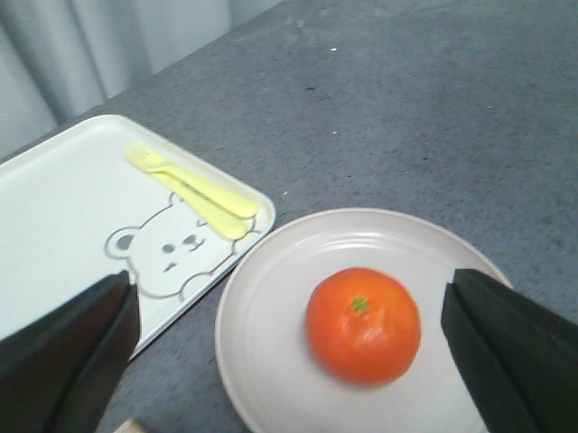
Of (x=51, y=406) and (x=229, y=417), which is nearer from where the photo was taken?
(x=51, y=406)

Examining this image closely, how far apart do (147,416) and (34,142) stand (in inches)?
12.93

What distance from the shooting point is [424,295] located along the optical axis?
0.315 meters

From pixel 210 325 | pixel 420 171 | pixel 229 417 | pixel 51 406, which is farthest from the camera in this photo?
pixel 420 171

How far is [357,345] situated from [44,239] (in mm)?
276

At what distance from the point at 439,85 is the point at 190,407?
1.406 ft

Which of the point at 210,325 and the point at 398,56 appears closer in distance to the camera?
the point at 210,325

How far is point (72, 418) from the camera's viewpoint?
0.078m

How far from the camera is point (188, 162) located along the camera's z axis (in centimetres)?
42.3

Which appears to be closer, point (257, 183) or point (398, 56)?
point (257, 183)

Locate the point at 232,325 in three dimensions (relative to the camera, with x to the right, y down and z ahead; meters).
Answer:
(-0.038, 0.085, 0.294)

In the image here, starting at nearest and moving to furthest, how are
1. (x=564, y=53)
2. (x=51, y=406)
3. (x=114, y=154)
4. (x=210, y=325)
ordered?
(x=51, y=406) → (x=210, y=325) → (x=114, y=154) → (x=564, y=53)

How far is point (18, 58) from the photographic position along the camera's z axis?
1.446 ft

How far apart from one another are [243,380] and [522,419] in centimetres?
21.7

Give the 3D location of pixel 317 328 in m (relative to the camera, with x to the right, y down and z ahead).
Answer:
(0.016, 0.078, 0.261)

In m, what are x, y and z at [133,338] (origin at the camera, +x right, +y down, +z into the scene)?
(-0.036, 0.033, 0.103)

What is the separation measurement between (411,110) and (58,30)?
1.240 ft

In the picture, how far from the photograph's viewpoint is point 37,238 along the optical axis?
1.221 feet

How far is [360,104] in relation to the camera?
0.501 metres

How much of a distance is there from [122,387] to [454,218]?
27.8cm

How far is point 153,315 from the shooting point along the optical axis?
316mm

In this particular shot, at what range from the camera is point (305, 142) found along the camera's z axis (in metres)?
0.457

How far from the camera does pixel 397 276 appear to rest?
1.074ft
